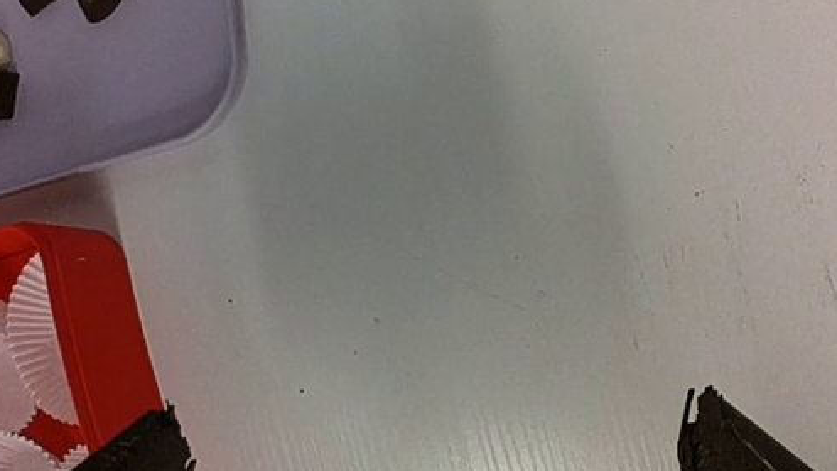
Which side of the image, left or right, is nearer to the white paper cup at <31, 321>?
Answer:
left
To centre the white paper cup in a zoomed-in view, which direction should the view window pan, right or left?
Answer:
left
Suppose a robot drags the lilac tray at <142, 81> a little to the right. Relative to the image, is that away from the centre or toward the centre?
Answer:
toward the centre
